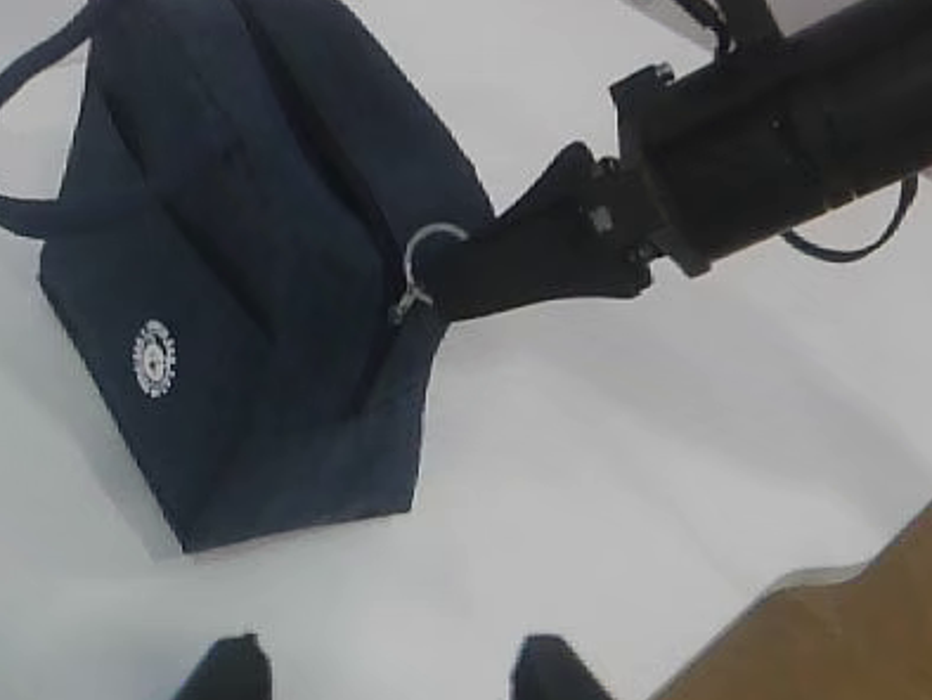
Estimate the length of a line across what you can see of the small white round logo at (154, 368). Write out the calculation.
Actual size ~ 3.4 cm
Opposite edges: (154, 320), (154, 396)
Size in the image = 396 - 320 = 76 px
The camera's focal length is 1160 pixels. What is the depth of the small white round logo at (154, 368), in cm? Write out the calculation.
Depth = focal length * actual size / size in the image = 1160 * 3.4 / 76 = 51.9 cm
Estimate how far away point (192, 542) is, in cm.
50.9
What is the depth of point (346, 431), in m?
0.50
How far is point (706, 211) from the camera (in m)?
0.40
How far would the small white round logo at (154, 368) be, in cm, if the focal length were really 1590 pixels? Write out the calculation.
Depth = focal length * actual size / size in the image = 1590 * 3.4 / 76 = 71.1 cm
